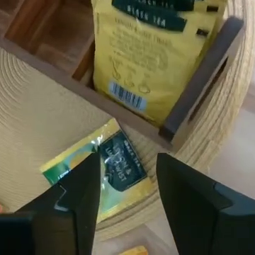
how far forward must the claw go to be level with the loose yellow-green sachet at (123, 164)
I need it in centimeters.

6.4 centimeters along the approach axis.

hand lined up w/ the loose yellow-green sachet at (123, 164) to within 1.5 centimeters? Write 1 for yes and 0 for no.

0

